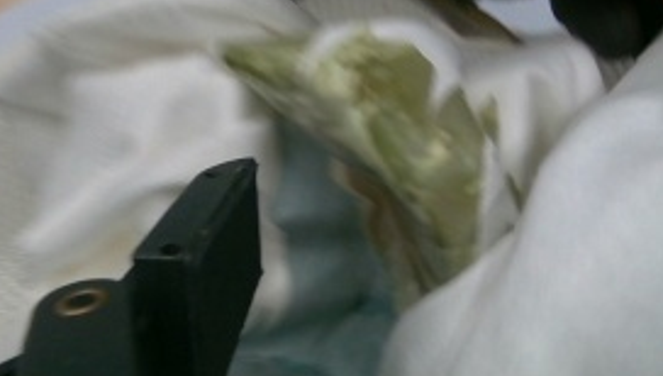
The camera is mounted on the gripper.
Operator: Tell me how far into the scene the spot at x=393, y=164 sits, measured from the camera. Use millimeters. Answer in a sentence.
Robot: Relative to the camera, the spot at x=393, y=164 sits at a depth of 95 millimeters.
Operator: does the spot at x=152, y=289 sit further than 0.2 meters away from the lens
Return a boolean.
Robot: false
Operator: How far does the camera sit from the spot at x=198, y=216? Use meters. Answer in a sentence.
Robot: Along the camera's viewing axis, the spot at x=198, y=216 is 0.085 meters out.
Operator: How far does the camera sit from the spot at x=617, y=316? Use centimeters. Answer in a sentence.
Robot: From where the picture was taken, the spot at x=617, y=316 is about 6.0 centimeters away.
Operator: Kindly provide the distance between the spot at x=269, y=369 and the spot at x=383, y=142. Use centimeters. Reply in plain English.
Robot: Straight-line distance, the spot at x=269, y=369 to the spot at x=383, y=142: 11.1 centimeters.
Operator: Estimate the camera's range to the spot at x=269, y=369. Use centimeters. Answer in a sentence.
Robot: The spot at x=269, y=369 sits 17.8 centimeters from the camera.
